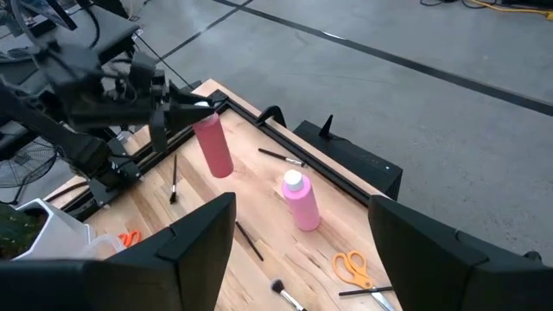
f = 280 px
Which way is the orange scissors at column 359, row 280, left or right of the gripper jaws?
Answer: right
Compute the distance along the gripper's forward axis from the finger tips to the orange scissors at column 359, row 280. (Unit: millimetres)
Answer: 276 millimetres
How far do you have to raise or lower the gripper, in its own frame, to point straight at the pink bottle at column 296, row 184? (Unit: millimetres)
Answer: down by 138 millimetres
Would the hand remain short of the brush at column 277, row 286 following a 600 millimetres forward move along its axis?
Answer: no
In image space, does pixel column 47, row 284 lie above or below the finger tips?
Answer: below
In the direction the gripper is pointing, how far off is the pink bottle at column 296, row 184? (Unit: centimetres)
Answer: 29.7 centimetres
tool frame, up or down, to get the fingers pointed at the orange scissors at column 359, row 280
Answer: down
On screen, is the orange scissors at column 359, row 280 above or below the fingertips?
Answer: below
